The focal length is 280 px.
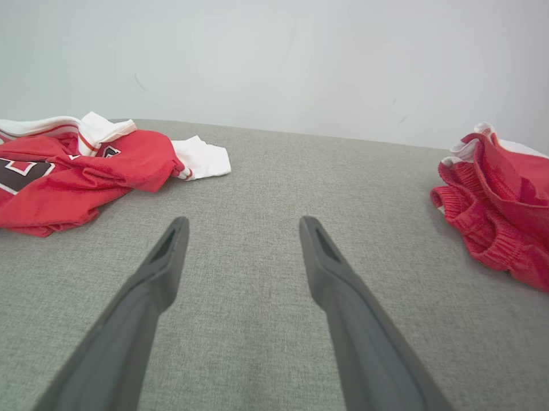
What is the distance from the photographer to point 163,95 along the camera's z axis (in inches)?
21.14

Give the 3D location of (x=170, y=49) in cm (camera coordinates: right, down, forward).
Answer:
(-19.5, -29.6, 49.4)

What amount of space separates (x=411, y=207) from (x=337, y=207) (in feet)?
0.241

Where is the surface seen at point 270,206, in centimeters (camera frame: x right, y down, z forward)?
(-0.5, 0.1, 24.8)

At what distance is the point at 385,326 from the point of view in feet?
0.216

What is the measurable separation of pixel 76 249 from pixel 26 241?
4.3cm

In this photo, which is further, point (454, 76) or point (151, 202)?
point (454, 76)

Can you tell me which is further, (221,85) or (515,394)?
(221,85)

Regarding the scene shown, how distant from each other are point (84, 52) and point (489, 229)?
26.38 inches

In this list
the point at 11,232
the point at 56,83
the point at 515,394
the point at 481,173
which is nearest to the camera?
the point at 515,394

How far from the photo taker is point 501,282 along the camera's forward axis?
0.222 meters

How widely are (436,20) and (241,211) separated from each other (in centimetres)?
52.2

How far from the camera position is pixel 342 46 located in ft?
1.680

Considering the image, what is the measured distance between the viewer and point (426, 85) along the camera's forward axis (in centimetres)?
56.0

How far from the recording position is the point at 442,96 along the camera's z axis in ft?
1.883

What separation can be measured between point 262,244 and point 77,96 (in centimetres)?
57.3

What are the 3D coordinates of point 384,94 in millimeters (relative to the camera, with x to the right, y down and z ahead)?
(212, -219, 565)

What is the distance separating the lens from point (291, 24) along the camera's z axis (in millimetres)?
487

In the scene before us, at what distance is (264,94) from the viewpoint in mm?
550

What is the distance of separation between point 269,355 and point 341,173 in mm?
208

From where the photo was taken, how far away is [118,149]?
267mm

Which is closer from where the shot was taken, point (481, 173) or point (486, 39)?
point (481, 173)

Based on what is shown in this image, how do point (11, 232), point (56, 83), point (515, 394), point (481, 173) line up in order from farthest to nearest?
point (56, 83), point (481, 173), point (11, 232), point (515, 394)
